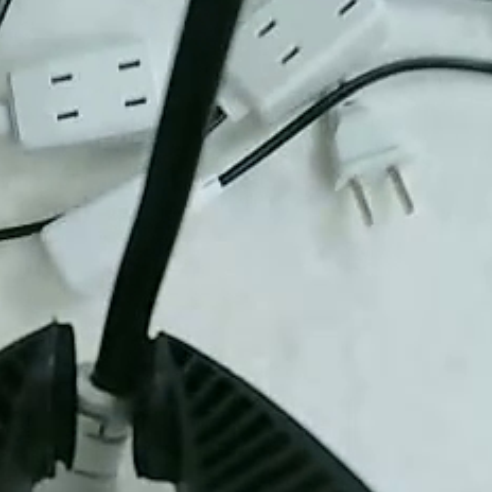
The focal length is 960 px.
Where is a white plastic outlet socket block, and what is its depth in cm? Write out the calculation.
Pixel: (98, 94)
Edge pixels: (73, 54), (83, 142)
Apparent size = √((83 - 73)² + (142 - 54)²) = 89 px
True size ≈ 2.8 cm
Distance = focal length · true size / apparent size = 960 · 2.8 / 89 = 30.2 cm
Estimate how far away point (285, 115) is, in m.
0.32
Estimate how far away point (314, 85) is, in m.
0.30
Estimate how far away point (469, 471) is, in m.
0.29
